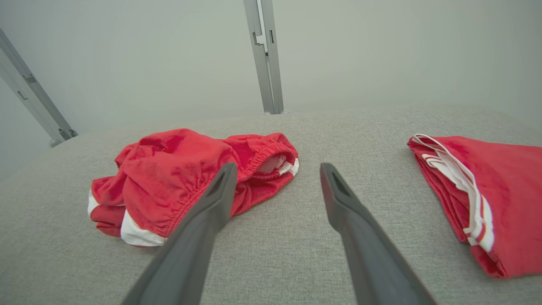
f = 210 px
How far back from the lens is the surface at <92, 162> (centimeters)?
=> It's 39.5 cm away.
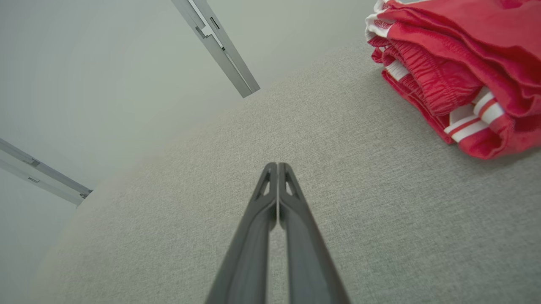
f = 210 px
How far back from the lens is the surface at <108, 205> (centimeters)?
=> It's 42.2 cm away.
